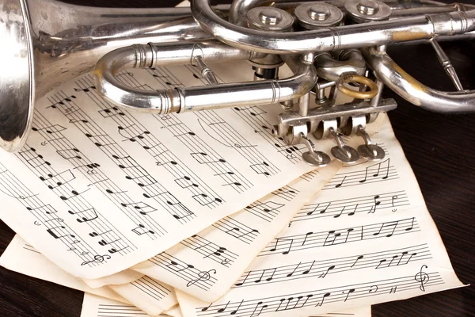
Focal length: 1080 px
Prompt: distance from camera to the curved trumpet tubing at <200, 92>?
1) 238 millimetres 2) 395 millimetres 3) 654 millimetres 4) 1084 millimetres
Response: 3)

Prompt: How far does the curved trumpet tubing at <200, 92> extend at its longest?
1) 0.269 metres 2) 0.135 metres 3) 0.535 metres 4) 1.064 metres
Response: 2)

